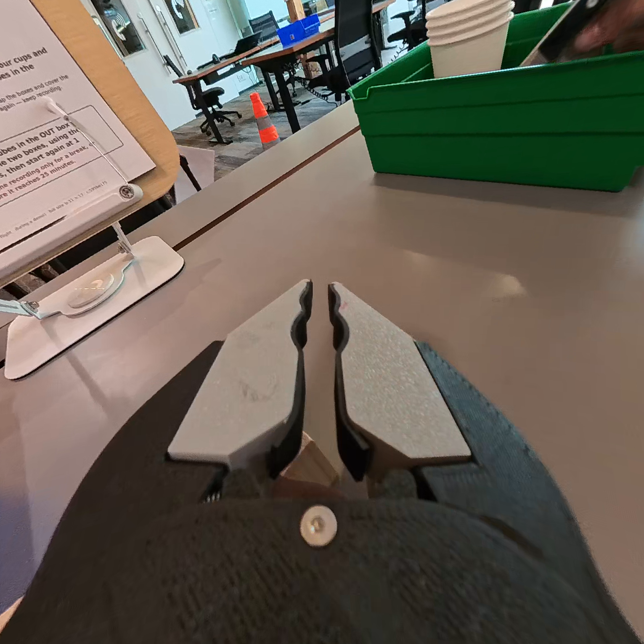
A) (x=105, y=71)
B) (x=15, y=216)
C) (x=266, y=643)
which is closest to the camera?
(x=266, y=643)

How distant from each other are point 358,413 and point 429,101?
344mm

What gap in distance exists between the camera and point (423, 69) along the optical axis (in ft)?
1.37

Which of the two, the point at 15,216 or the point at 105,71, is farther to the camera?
the point at 105,71

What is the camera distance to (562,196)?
10.90 inches

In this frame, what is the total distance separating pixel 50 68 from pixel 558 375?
0.46m

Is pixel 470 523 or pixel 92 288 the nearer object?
pixel 470 523

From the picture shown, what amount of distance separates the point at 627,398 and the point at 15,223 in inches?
17.72

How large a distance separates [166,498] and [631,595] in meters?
0.17

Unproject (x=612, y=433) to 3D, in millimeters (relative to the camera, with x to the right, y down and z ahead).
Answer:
(143, 54, 153)

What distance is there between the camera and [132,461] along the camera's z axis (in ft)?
0.21

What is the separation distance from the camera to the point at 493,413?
7.4cm

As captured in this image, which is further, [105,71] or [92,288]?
[92,288]

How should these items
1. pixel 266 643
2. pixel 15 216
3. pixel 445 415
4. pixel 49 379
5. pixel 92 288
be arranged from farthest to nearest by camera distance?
pixel 92 288 > pixel 49 379 > pixel 15 216 > pixel 445 415 > pixel 266 643

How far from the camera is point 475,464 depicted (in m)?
0.06

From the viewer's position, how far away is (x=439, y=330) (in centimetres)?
22.1

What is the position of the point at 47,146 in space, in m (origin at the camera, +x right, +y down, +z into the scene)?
(-0.242, -0.155, 0.266)

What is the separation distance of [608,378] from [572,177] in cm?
20.2

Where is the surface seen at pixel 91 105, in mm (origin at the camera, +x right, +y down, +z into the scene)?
(-213, -200, 278)

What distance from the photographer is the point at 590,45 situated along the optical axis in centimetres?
22.8

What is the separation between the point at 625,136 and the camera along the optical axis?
0.23m

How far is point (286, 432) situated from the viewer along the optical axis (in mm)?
71

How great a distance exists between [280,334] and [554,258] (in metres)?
0.24
